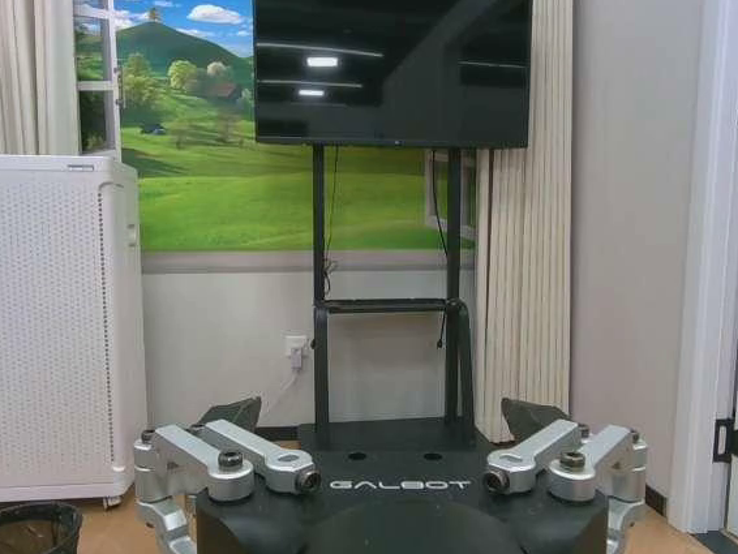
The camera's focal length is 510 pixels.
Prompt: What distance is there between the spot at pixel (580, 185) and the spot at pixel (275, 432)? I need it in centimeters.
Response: 153.2 cm

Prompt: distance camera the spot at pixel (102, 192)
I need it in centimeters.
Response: 141.3 cm

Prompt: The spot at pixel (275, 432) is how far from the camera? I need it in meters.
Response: 2.036 m

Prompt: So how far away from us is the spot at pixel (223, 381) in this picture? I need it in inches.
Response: 79.0 in

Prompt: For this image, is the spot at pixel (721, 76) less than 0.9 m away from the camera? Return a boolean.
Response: False

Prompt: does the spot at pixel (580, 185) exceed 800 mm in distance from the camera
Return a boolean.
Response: True

